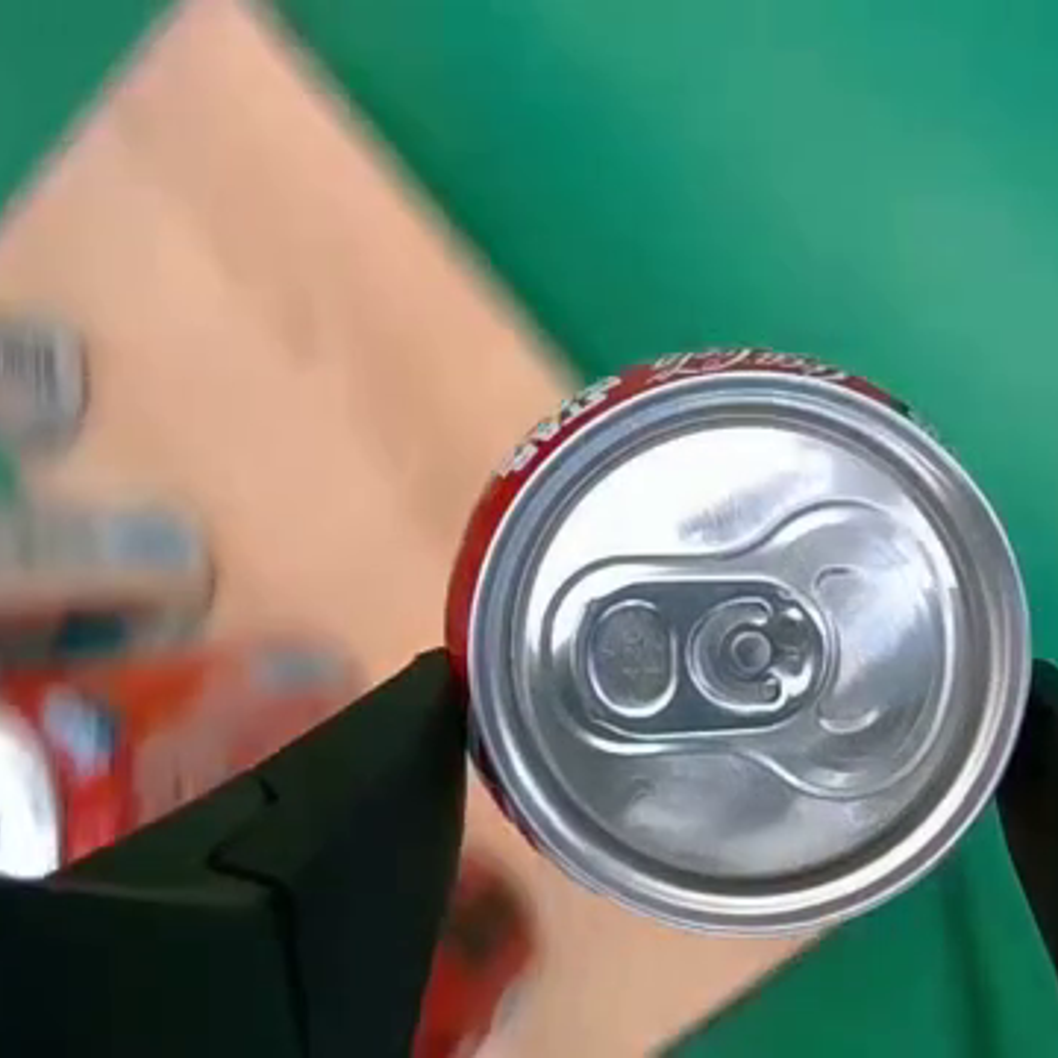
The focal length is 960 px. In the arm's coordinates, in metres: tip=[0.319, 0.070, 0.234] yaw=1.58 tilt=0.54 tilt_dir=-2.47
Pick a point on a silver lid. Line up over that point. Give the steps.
Silver lid: pixel (742, 653)
Going straight down, the gripper lands at: (727, 697)
Offset right in the picture: about 0.006 m
Offset up in the picture: about 0.006 m
Picture right, in the arm's axes = (cos(yaw), sin(yaw)) = (cos(1.58), sin(1.58)) = (-0.009, 1.000)
Picture up, in the arm's axes = (-sin(yaw), cos(yaw)) = (-1.000, -0.009)
Move = offset right * picture right + offset up * picture up = 0.006 * (-0.009, 1.000) + 0.006 * (-1.000, -0.009) = (-0.006, 0.006) m
Goal = tip + move = (0.319, 0.070) + (-0.006, 0.006) = (0.313, 0.076) m
Distance to move = sqrt((-0.006)^2 + 0.006^2) = 0.008 m
Already lined up (within 0.02 m)? 0.008 < 0.02, so yes
